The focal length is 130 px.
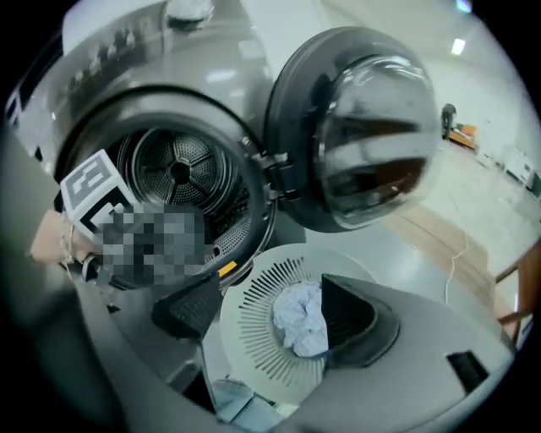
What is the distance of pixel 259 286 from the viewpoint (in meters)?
0.361

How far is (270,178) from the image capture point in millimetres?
224

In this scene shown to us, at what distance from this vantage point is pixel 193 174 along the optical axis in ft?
1.835

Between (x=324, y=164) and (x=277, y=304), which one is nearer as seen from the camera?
(x=324, y=164)

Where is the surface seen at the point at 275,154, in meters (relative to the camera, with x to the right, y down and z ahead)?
(0.007, -0.093, 0.186)

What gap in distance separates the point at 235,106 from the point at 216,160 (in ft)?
1.612

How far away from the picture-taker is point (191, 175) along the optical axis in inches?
21.84

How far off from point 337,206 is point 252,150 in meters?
0.174

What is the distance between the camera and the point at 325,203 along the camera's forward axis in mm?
204

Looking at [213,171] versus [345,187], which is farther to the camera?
[213,171]

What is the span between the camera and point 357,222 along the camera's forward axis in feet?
0.727

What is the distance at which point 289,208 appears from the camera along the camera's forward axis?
26.4 cm

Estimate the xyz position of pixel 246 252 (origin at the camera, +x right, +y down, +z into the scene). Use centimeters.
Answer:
(-6.7, 10.5, 33.9)

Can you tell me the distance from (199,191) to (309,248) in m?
0.600

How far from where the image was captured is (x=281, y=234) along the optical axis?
404mm

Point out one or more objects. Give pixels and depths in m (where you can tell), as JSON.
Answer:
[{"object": "basket", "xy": [246, 338]}, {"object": "clothes", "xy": [300, 318], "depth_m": 0.344}]

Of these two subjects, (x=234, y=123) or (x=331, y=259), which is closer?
(x=234, y=123)

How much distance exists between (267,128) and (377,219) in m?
0.271
